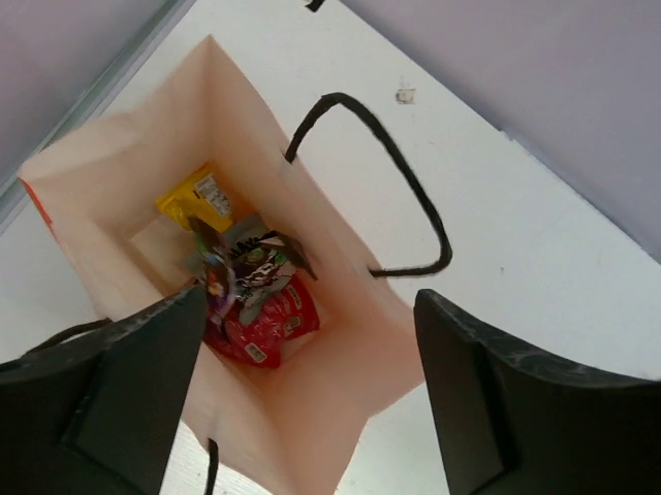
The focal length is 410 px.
Operator: What's the z-distance of the surface at x=358, y=258 from the camera? [millimetres] Tell me briefly.
Robot: Somewhere near 221 millimeters.
Operator: For this image, determine the depth of the surface at x=584, y=103. [millimetres] Tell me briefly.
Robot: That's 469 millimeters.
Operator: Which would the camera see as farther away: the surface at x=539, y=389 or the surface at x=24, y=15? Tell me briefly.
Robot: The surface at x=24, y=15 is the farther one.
Operator: How far away does the surface at x=450, y=316 sit from the point where this was shot? [millimetres] Tell me briefly.
Robot: Maybe 110 millimeters.
